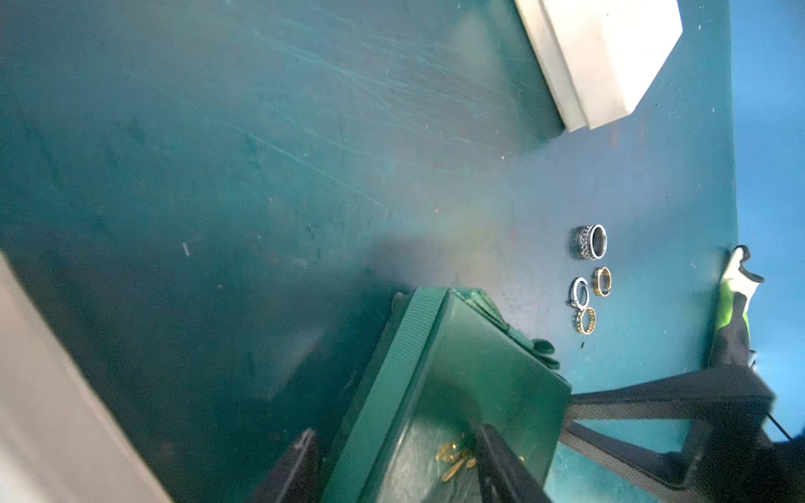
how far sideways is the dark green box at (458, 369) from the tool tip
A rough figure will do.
right by 2 centimetres
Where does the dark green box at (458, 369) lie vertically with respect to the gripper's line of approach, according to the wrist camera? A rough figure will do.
up by 2 centimetres
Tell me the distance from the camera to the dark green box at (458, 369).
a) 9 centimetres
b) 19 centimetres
a) 9 centimetres
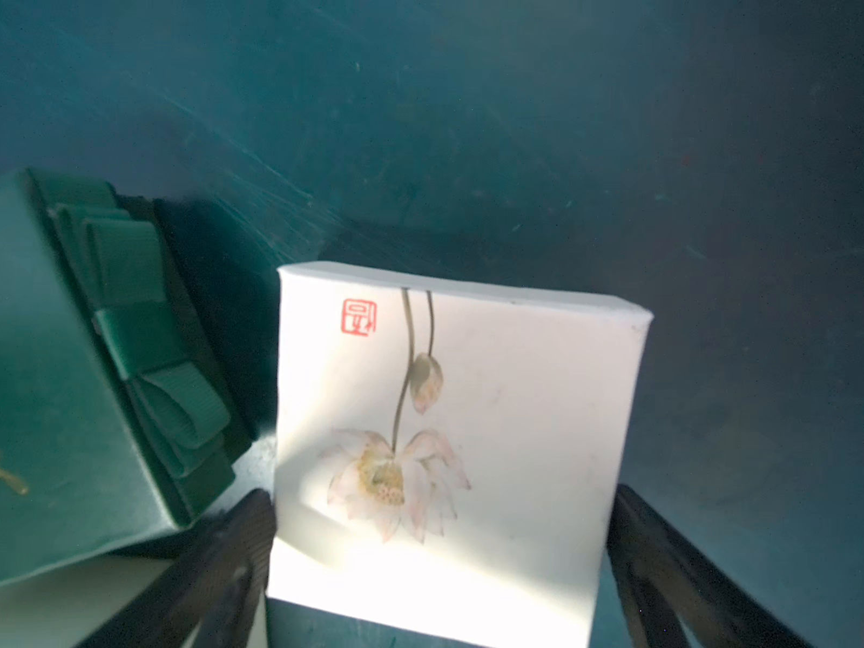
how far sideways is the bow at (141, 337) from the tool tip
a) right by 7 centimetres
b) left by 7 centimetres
b) left by 7 centimetres
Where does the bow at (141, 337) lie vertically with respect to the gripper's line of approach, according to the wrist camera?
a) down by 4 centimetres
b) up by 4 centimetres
b) up by 4 centimetres
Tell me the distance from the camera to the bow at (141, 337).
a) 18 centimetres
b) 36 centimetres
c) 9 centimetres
c) 9 centimetres
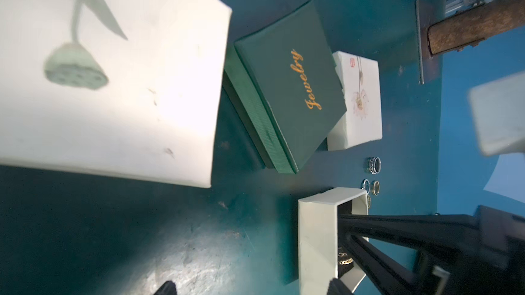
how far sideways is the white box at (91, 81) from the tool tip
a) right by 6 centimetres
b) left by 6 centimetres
b) left by 6 centimetres
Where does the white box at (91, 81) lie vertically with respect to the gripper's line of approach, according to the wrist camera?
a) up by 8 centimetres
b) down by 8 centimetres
a) up by 8 centimetres
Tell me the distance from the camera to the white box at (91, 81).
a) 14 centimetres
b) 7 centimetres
b) 7 centimetres
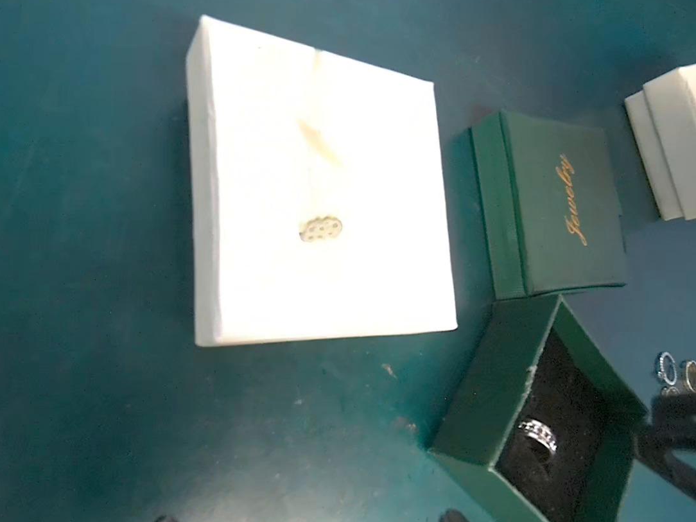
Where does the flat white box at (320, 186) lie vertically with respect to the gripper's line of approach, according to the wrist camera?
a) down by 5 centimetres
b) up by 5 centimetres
b) up by 5 centimetres
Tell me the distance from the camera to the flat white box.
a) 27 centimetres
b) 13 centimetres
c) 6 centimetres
b) 13 centimetres
